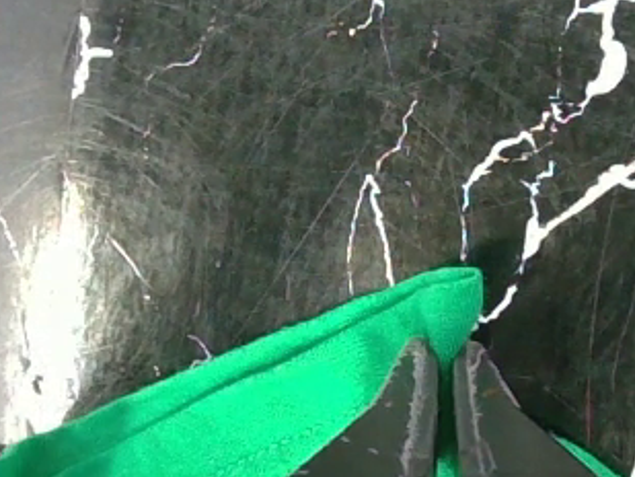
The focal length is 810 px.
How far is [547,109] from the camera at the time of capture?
0.138 metres

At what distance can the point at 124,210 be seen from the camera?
0.171 metres

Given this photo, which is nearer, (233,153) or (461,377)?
(461,377)

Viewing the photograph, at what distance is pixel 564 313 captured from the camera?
0.142 m

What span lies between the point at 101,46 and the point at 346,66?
50 mm

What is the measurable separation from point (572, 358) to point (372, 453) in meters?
0.063

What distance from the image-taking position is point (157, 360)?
17.3cm

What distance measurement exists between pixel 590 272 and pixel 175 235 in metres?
0.082

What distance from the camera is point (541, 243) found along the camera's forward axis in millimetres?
141

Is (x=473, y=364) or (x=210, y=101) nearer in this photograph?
(x=473, y=364)

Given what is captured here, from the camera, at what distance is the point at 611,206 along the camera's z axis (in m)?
0.136

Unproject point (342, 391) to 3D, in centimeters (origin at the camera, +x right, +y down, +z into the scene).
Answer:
(0.5, 3.0, 15.6)

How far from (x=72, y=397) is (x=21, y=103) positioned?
0.204 feet

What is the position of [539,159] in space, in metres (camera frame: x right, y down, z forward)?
(0.039, -0.014, 0.139)

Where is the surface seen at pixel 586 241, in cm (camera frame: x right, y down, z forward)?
(4.8, 0.1, 13.8)

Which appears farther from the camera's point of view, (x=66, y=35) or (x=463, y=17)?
(x=66, y=35)

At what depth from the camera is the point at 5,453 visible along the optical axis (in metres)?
0.181

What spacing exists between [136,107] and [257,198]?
30 millimetres

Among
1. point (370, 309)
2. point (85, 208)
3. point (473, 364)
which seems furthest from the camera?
point (85, 208)

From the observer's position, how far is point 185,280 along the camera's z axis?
0.551 feet

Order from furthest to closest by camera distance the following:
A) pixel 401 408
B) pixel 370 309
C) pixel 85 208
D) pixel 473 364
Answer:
pixel 85 208 → pixel 370 309 → pixel 473 364 → pixel 401 408

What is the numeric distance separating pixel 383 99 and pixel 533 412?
0.223 ft

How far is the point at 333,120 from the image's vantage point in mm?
152
